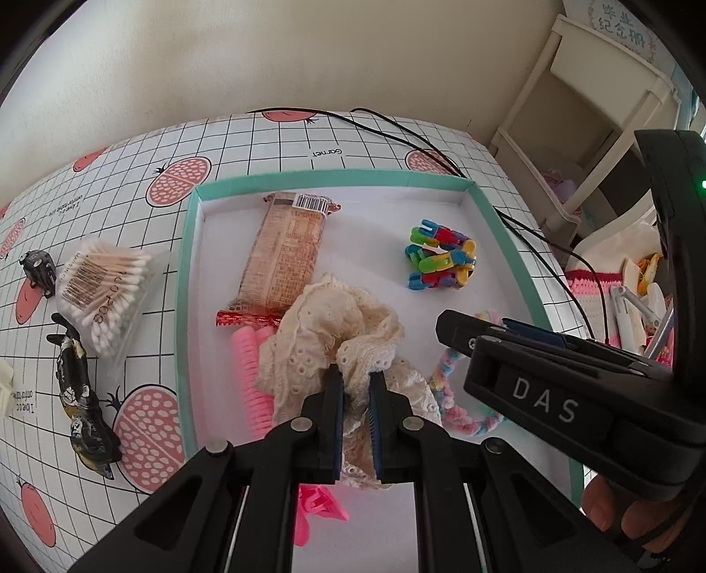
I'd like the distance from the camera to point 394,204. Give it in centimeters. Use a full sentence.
From the viewpoint of this photo, point 394,204 is 20.8 centimeters away.

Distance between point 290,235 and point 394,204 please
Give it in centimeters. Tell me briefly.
The 3D distance between point 290,235 and point 394,204 comes to 10.0 centimeters.

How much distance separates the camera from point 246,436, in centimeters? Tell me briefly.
The camera is separated from point 246,436 by 12.2 centimeters.

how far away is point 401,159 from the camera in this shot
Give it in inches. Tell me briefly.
The distance between the lens and point 401,159 is 9.8 inches.

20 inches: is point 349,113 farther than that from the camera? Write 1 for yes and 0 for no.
0

